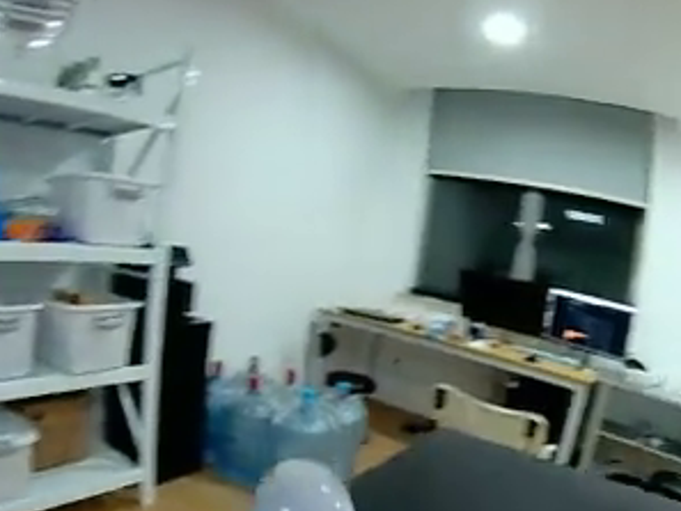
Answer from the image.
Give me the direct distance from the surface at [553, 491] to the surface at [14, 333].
1.41 meters
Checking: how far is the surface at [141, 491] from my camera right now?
1.59 meters
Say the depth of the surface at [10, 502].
1.13 meters
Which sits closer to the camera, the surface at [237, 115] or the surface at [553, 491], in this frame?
the surface at [553, 491]
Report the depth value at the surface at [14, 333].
1.17 meters
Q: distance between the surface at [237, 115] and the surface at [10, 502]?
1.99 meters
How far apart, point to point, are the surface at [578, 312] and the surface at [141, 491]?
2.49 meters
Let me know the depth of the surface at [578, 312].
2.61 meters
